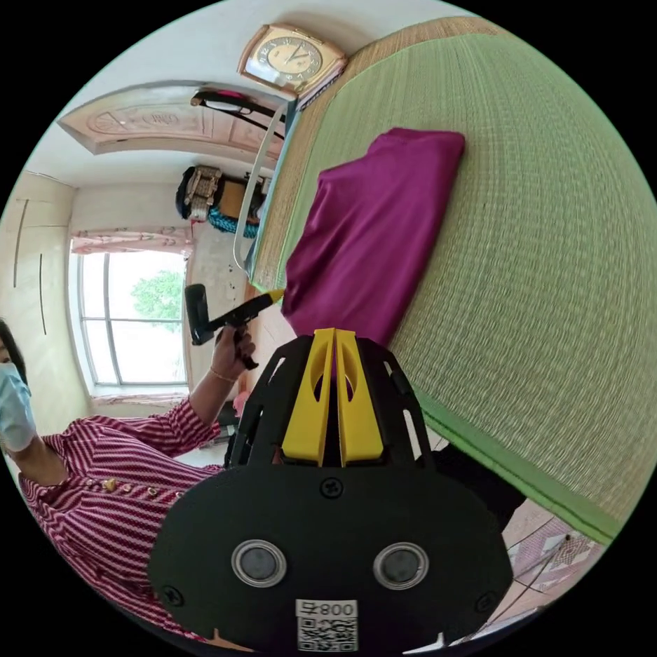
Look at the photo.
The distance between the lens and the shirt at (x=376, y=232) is 249 millimeters.
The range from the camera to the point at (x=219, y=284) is 2699 millimeters.
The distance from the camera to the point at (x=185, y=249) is 2183 millimeters.
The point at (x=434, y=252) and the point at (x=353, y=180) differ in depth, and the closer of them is the point at (x=434, y=252).
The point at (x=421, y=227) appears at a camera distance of 193 millimeters.
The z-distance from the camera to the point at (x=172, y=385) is 2970 millimeters.
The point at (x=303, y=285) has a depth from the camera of 361 millimeters.
